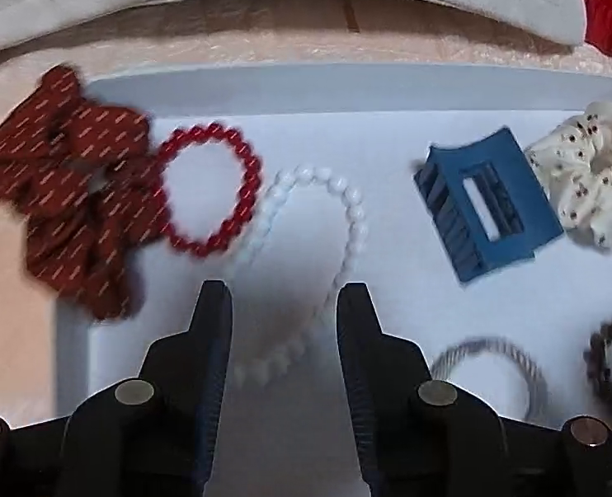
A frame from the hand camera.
Prompt: What's the distance to the surface at (110, 141) from the camera position?
A. 18.8 centimetres
B. 28.6 centimetres
Response: A

Prompt: Between the surface at (584, 332) and the surface at (185, 344), how far is it?
A. 40.9 centimetres
B. 77.2 centimetres
C. 145.8 centimetres
D. 21.7 centimetres
Response: D

Prompt: Give me the range from the camera to the surface at (372, 16).
A. 15.9 centimetres
B. 30.7 centimetres
Response: B

Prompt: Which sits further from the lens, the surface at (584, 332) or the surface at (185, 344)?
A. the surface at (584, 332)
B. the surface at (185, 344)
Response: A

Prompt: which is deeper the surface at (193, 182) or the surface at (541, 452)
A. the surface at (193, 182)
B. the surface at (541, 452)
Response: A

Prompt: What's the z-distance of the surface at (5, 416) from the camera?
A. 10.3 centimetres
B. 18.6 centimetres
C. 3.1 centimetres
D. 5.7 centimetres
Response: B

